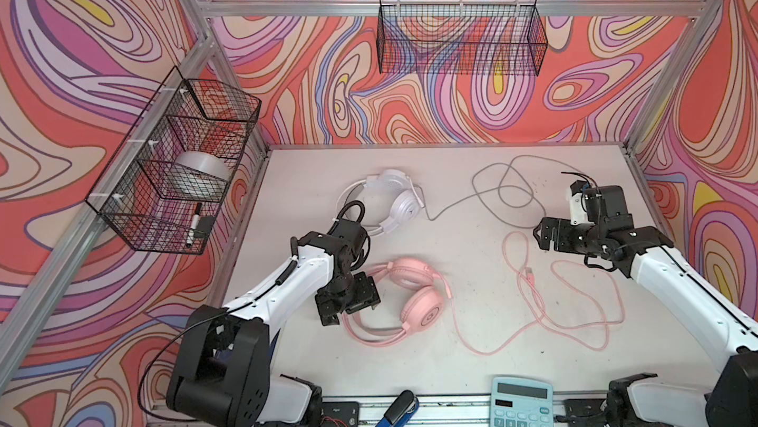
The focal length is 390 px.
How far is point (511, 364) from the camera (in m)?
0.82
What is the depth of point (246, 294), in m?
0.49
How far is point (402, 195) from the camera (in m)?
0.99
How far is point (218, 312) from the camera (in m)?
0.45
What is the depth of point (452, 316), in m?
0.85
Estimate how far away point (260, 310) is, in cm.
46.6
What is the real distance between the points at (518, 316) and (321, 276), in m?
0.50
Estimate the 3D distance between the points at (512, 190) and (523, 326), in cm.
39.8
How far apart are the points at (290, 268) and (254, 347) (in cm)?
13.4
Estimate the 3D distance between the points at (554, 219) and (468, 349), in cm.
33.2
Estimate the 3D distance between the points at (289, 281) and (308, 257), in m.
0.06
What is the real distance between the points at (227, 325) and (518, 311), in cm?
63.9
